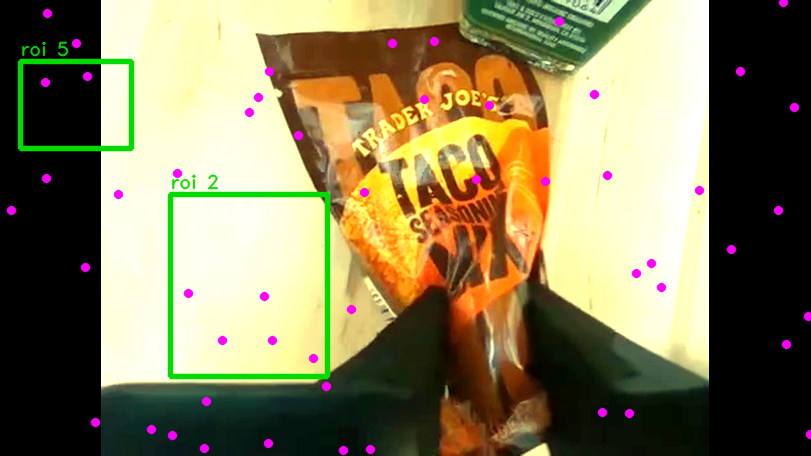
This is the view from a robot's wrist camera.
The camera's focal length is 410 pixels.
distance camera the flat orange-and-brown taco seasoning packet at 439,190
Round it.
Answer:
It's 0.10 meters away.
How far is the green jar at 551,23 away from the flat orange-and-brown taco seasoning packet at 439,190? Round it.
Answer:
roughly 0.05 meters
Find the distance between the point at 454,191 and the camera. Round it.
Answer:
It's 0.10 meters away.
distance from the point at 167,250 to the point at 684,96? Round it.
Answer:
Straight line: 0.16 meters.
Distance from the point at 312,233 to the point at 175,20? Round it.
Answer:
It comes to 0.07 meters.
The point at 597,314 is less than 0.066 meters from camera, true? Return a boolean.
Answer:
False
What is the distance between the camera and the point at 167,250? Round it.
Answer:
About 0.11 meters from the camera.
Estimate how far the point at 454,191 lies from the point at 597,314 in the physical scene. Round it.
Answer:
Roughly 0.06 meters.
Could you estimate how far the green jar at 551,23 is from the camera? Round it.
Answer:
It's roughly 0.10 meters from the lens.
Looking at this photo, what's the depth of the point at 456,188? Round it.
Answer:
Roughly 0.10 meters.
